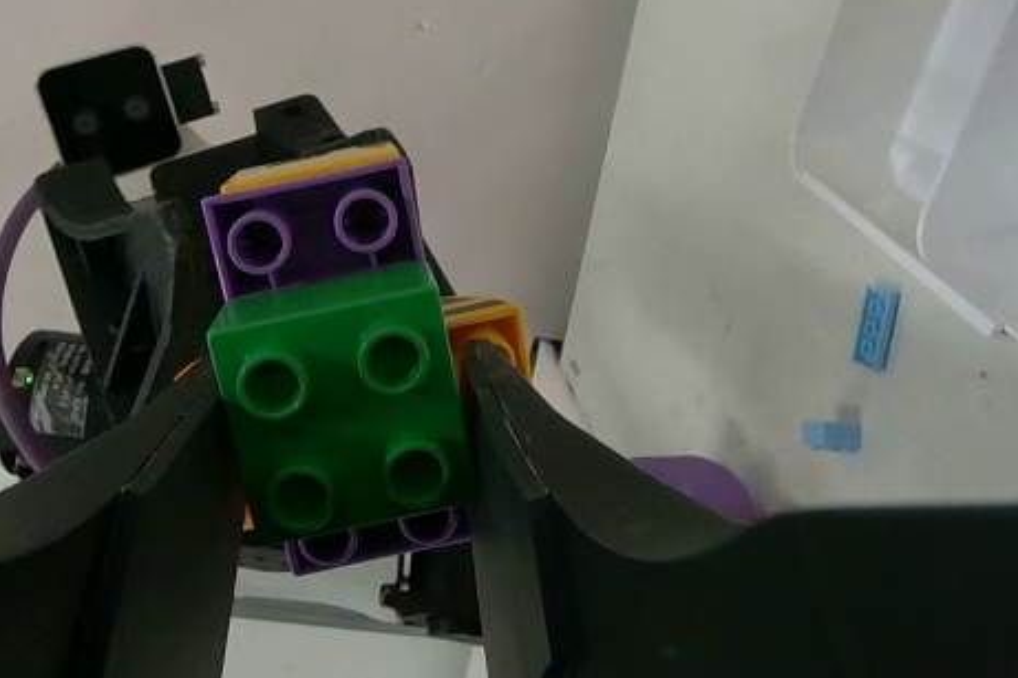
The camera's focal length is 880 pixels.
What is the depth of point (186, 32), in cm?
75.7
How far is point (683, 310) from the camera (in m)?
0.531
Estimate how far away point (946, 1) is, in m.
0.316
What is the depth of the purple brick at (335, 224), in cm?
13.2
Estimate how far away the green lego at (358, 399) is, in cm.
11.8
